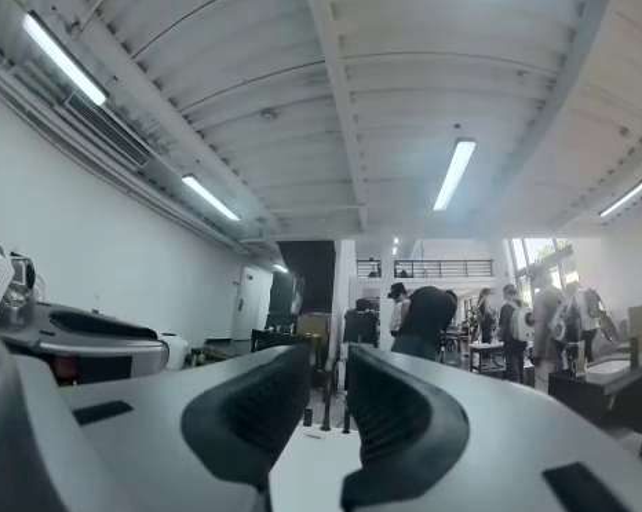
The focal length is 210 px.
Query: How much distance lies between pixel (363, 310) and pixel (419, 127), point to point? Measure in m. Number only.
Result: 2.885
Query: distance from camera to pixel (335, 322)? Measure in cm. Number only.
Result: 350.1
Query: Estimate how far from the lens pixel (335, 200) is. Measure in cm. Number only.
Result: 296.1
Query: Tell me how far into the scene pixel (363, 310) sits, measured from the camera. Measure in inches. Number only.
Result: 138.3
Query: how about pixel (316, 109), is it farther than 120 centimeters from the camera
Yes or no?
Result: yes
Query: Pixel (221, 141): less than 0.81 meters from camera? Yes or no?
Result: no
